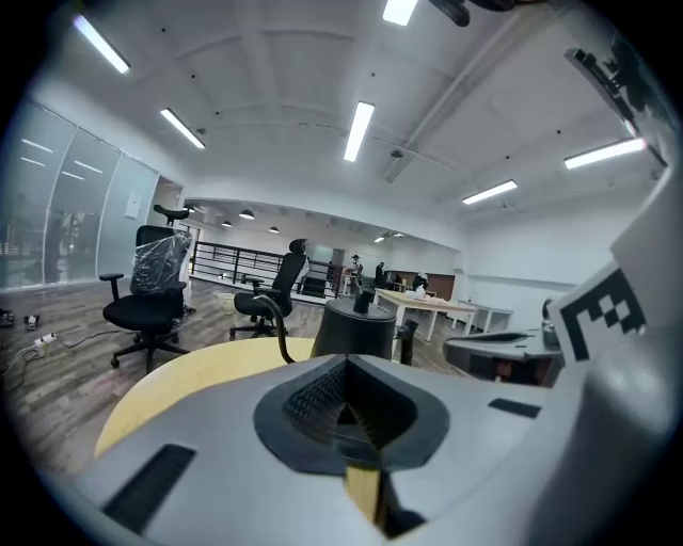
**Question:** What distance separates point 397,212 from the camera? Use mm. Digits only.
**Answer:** 3906

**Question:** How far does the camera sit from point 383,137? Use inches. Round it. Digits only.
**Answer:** 99

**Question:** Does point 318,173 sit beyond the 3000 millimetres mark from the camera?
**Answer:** yes

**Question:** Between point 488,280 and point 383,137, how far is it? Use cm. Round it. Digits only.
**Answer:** 435

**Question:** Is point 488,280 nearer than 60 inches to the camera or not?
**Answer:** no

